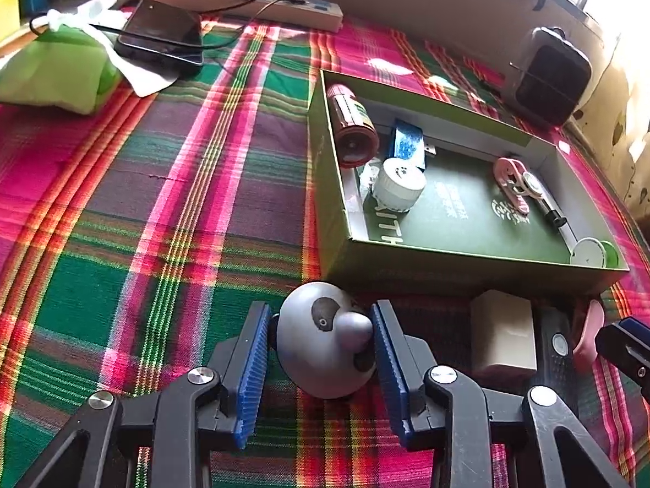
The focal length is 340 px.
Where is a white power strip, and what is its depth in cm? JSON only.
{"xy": [310, 13], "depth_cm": 36.7}
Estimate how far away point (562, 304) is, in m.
0.18
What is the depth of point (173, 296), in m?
0.13
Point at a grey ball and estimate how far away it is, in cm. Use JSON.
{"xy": [327, 347], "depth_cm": 10.3}
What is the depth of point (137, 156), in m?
0.17
